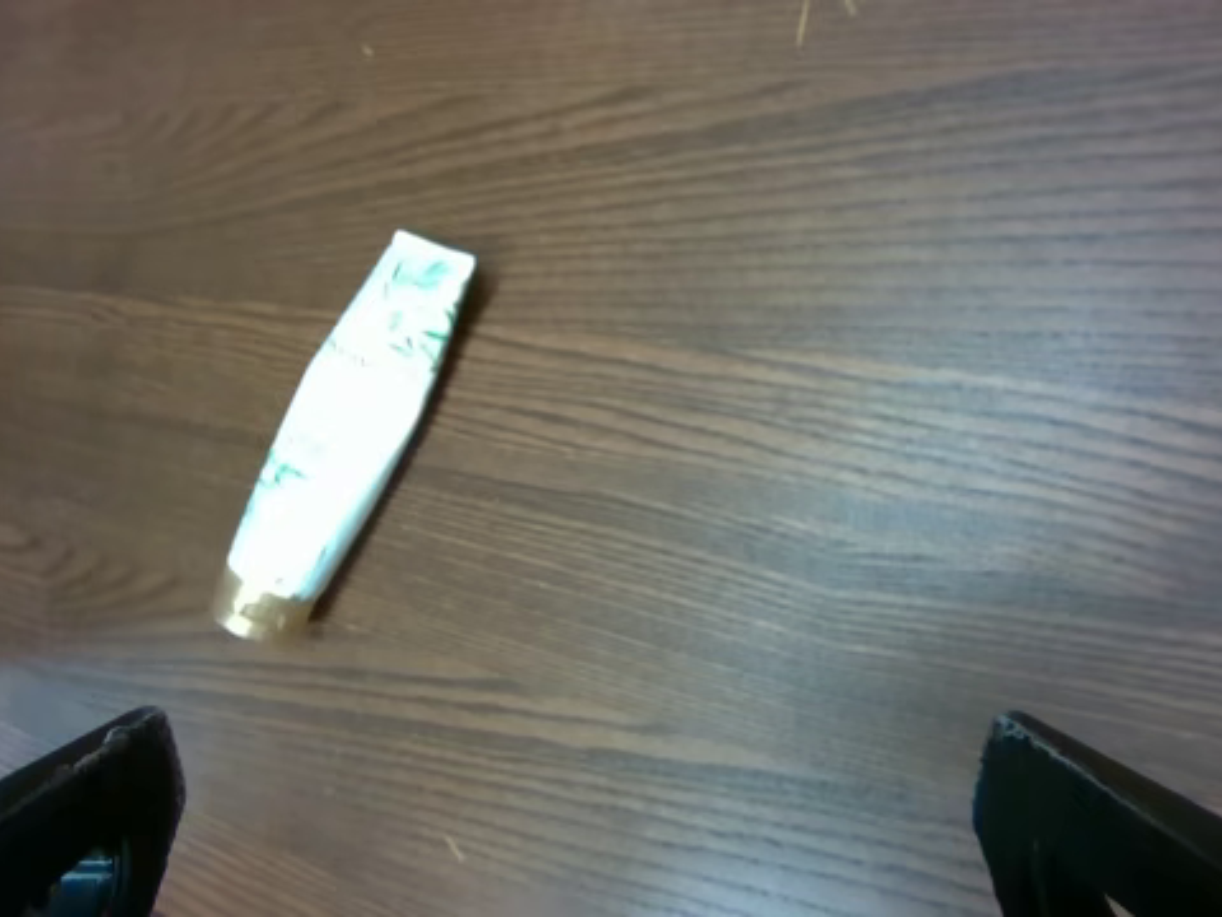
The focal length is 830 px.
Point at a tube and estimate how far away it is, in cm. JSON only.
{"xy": [372, 368], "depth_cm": 39.8}
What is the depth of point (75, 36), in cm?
57.4
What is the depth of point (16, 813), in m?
0.069
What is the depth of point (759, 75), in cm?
36.4
